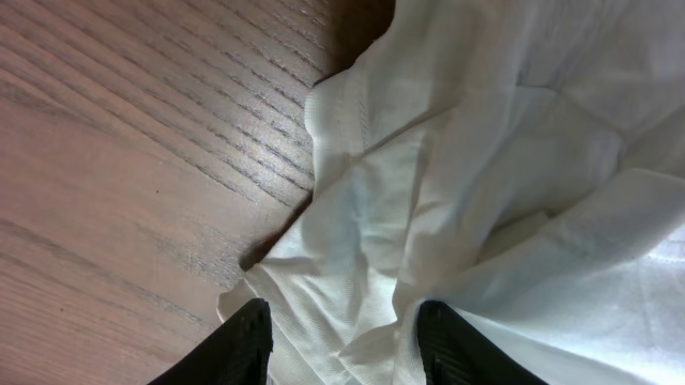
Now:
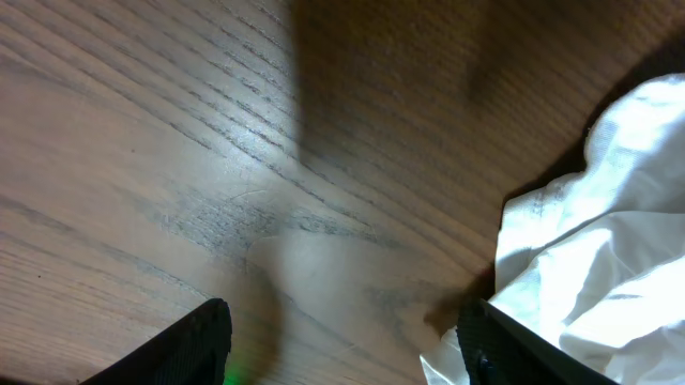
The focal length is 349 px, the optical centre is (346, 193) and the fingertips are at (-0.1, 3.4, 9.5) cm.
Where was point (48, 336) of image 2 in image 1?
[68, 366]
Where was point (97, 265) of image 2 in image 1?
[119, 301]
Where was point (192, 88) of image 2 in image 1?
[219, 130]
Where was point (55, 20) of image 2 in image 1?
[85, 63]
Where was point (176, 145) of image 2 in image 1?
[201, 188]
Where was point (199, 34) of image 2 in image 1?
[229, 77]
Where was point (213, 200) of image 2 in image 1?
[237, 243]
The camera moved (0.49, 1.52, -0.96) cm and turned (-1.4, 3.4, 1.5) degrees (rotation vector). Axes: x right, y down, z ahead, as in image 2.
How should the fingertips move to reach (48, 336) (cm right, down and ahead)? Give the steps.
Same point in image 1: (68, 366)
Lens distortion: small
With the camera's turn undone = (68, 366) rotated by (1.4, -3.4, -1.5) degrees = (41, 372)
Parallax in y = 372 - 336 = 36 px
Pixels from centre = 372 - 193 = 179 px
Depth = (focal length * move down - pixels from centre * move ahead) / parallax = (349 * 1.52 - 179 * (-0.96)) / 36 = (530.48 - (-171.84)) / 36 = 702.32 / 36 = 19.5 cm
Right of the camera: about -16.9 cm
Down from the camera: about 8.1 cm
Offset = (right, down, depth) - fingertips = (-16.9, 8.1, 19.5) - (-0.1, 3.4, 9.5) = (-16.8, 4.7, 10.0) cm
Is that point where the fingertips would close? no
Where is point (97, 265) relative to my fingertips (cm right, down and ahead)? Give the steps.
Same point in image 1: (119, 301)
Lens distortion: small
With the camera's turn undone = (119, 301) rotated by (1.4, -3.4, -1.5) degrees = (93, 302)
Parallax in y = 302 - 265 = 37 px
Pixels from centre = 302 - 193 = 109 px
Depth = (focal length * move down - pixels from centre * move ahead) / parallax = (349 * 1.52 - 109 * (-0.96)) / 37 = (530.48 - (-104.64)) / 37 = 635.12 / 37 = 17.2 cm
Right of the camera = (x - centre x) * depth / focal length = (97 - 346) * 17.2 / 349 = -12.3 cm
Down from the camera = (y - centre y) * depth / focal length = (265 - 193) * 17.2 / 349 = 3.5 cm
Offset = (right, down, depth) - fingertips = (-12.3, 3.5, 17.2) - (-0.1, 3.4, 9.5) = (-12.2, 0.1, 7.7) cm
Is that point where the fingertips would close? no
